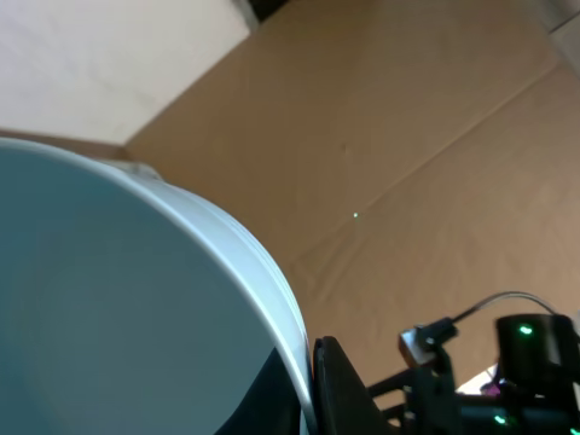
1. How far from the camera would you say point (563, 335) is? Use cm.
It's 33.1 cm away.
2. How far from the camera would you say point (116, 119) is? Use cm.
It's 72.7 cm away.
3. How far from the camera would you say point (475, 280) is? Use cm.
It's 73.1 cm away.
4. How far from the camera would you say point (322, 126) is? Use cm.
It's 76.0 cm away.
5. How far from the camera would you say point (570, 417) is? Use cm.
It's 30.9 cm away.
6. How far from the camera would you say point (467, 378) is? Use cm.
It's 74.7 cm away.
